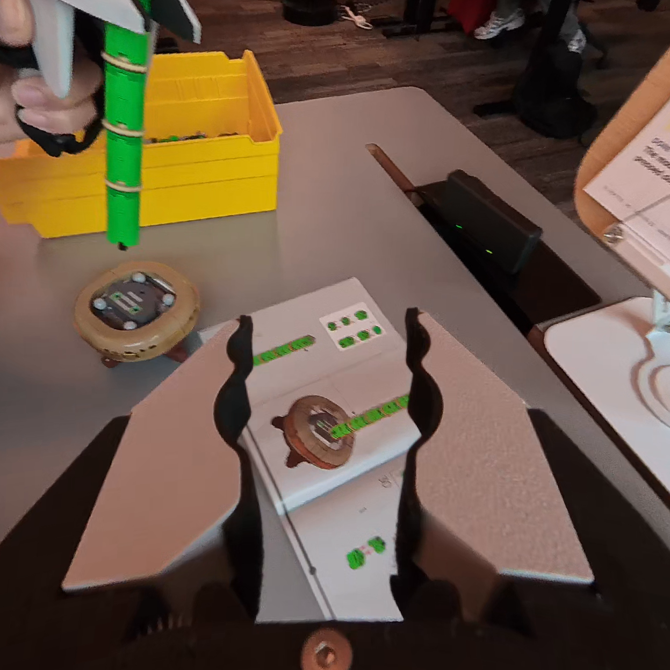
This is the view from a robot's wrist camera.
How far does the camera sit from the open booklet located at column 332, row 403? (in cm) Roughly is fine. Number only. 37
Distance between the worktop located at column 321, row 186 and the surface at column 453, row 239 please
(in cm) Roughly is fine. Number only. 19
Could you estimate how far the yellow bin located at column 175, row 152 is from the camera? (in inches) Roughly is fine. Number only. 18
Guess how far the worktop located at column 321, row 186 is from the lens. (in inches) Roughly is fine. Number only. 23
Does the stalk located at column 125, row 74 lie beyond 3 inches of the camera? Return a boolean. true
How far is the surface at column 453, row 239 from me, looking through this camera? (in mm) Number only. 538
